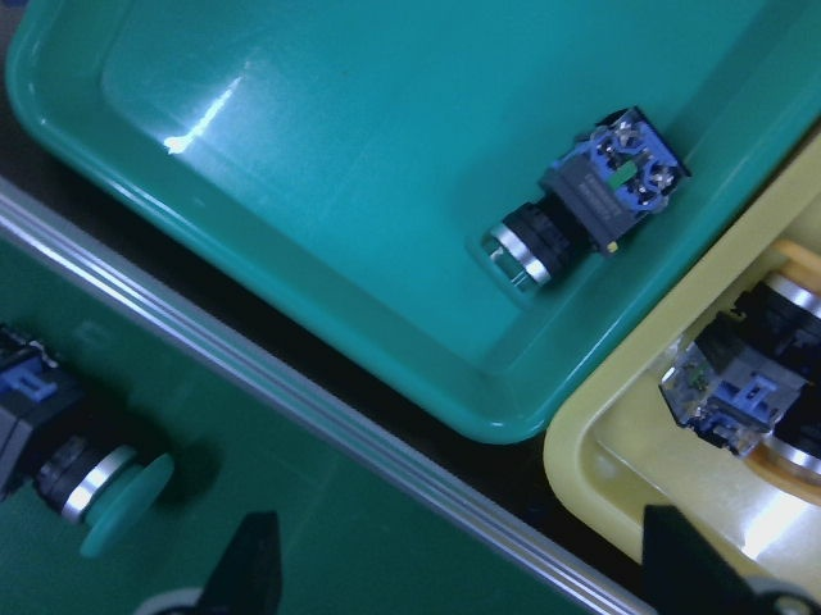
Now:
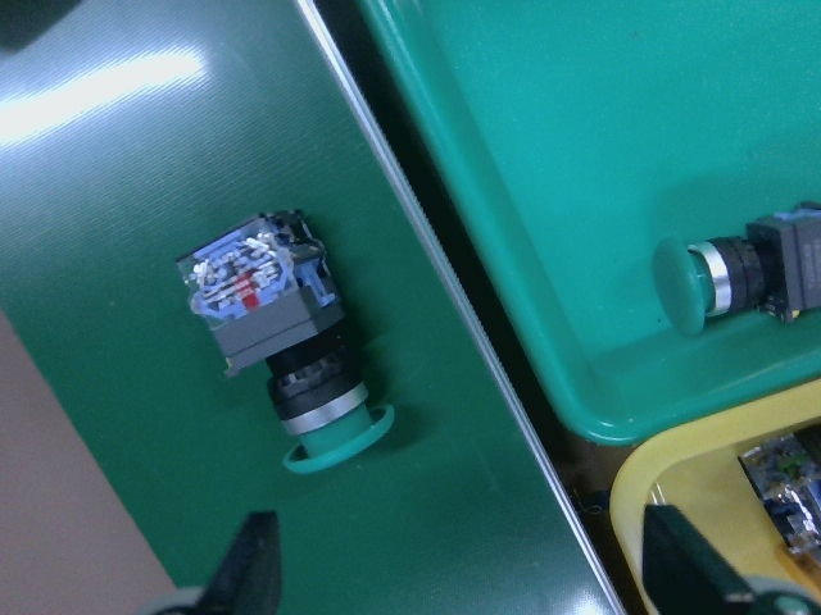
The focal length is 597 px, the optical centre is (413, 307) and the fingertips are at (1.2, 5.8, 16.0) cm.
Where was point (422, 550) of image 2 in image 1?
out of view
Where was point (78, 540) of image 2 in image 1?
out of view
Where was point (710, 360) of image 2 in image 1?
[575, 318]
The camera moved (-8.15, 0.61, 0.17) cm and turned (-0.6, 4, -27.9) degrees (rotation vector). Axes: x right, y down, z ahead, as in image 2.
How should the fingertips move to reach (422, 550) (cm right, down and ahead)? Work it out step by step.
Match in image 1: out of view, so can't triangulate
Estimated depth ≈ 21.5 cm
Right of the camera = (x − centre x) × depth ÷ focal length = (422 − 413) × 21.5 ÷ 597 = 0.3 cm
Down from the camera = (y − centre y) × depth ÷ focal length = (550 − 307) × 21.5 ÷ 597 = 8.8 cm
From the fingertips = (right, down, depth) − fingertips = (0.3, 8.8, 21.5) − (1.2, 5.8, 16.0) = (-0.9, 3.0, 5.5) cm
If I closed now, would that point be between the fingertips? no
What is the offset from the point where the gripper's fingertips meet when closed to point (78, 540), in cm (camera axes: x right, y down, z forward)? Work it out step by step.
Match in image 1: out of view, so can't triangulate
Estimated depth ≈ 31.9 cm
Right of the camera = (x − centre x) × depth ÷ focal length = (78 − 413) × 31.9 ÷ 597 = -17.9 cm
Down from the camera = (y − centre y) × depth ÷ focal length = (540 − 307) × 31.9 ÷ 597 = 12.5 cm
From the fingertips = (right, down, depth) − fingertips = (-17.9, 12.5, 31.9) − (1.2, 5.8, 16.0) = (-19.1, 6.7, 15.9) cm
If I closed now, would that point be between the fingertips? no
